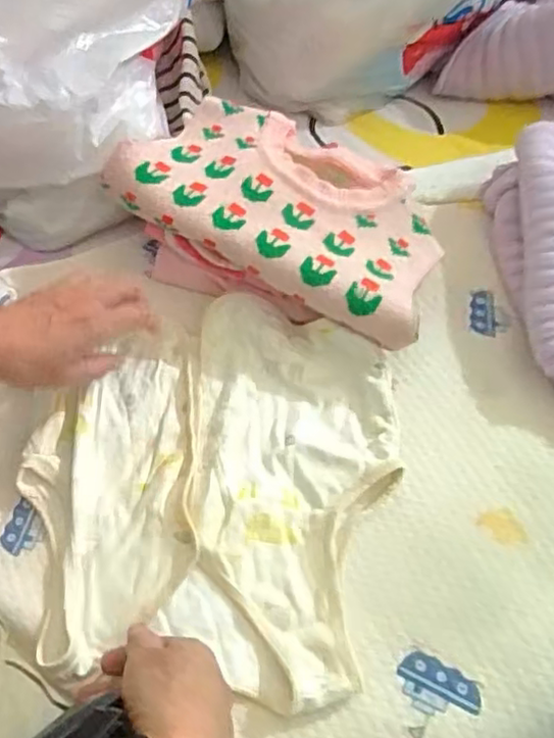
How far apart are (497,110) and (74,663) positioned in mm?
682

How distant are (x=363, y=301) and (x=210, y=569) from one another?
0.22 metres

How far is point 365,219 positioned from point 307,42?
22.4 centimetres

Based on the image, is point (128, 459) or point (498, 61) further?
point (498, 61)

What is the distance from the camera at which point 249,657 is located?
17.61 inches

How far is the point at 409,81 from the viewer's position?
0.75 m

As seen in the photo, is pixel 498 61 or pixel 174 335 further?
pixel 498 61

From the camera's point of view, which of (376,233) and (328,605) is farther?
(376,233)

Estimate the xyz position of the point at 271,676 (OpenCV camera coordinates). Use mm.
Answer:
(-9, 193, 443)

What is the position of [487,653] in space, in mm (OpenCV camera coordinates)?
(124, 179, 476)

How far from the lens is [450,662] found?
0.47 m

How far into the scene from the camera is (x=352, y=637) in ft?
1.51

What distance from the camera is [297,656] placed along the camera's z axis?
446 mm

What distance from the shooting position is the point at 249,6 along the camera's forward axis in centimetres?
67.9

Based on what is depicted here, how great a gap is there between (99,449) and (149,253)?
0.699 feet

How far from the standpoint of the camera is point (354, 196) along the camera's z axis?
569mm

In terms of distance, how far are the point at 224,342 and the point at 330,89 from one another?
0.34 m

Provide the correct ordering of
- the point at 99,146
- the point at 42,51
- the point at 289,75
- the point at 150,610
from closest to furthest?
the point at 150,610
the point at 42,51
the point at 99,146
the point at 289,75

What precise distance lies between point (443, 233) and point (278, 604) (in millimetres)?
376

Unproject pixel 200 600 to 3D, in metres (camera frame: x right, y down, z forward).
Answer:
(-0.056, 0.155, 0.458)

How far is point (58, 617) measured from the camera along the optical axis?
0.44m

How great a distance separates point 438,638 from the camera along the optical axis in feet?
1.55

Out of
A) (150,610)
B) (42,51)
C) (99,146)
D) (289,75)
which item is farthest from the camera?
(289,75)
